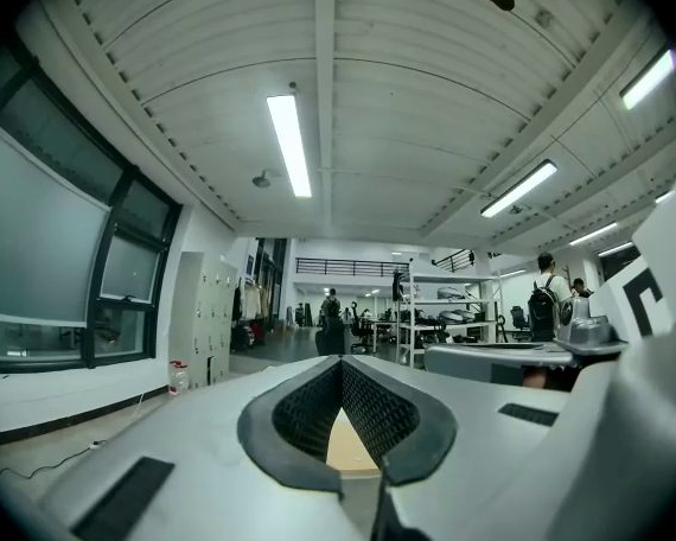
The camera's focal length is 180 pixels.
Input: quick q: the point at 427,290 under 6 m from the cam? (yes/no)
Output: yes
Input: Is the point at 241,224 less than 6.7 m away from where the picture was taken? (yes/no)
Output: yes
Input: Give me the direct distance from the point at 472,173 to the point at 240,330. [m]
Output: 4.55 m
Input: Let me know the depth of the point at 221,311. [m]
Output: 2.30 m
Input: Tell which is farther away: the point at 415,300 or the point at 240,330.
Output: the point at 240,330
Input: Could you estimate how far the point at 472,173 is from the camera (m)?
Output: 1.74 m
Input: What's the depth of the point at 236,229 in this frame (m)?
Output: 3.24 m
